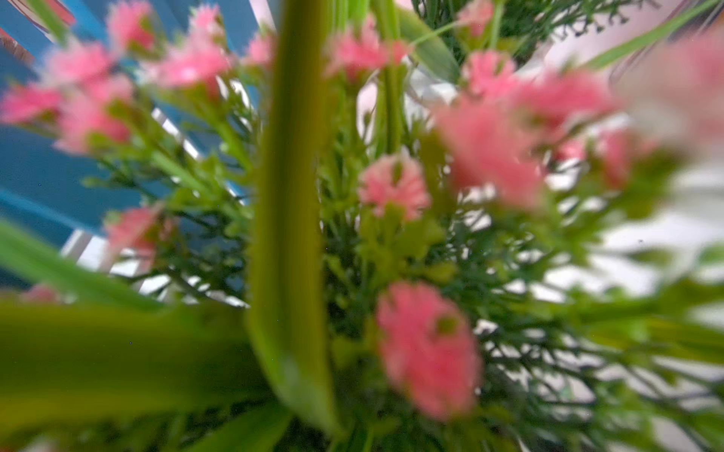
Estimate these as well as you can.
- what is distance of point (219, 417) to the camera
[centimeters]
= 6.3
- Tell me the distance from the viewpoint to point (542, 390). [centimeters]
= 7.4
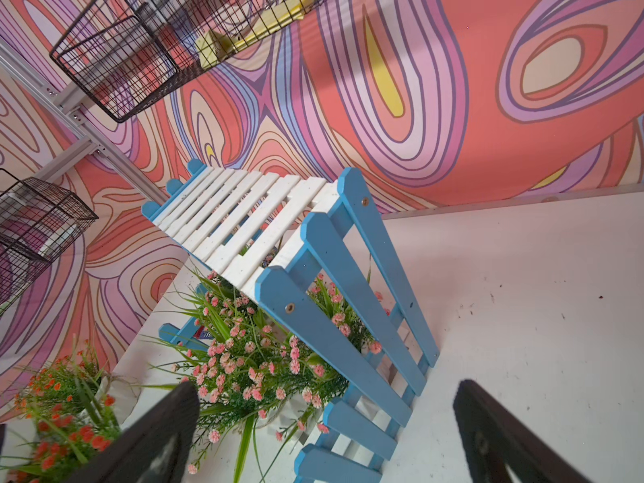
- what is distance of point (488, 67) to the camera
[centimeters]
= 35.8
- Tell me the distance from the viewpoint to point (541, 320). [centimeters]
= 32.6
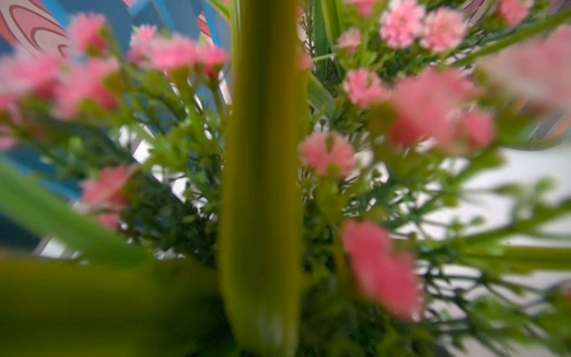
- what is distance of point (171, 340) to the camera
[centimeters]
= 6.0
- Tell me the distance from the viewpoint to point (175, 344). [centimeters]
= 6.0
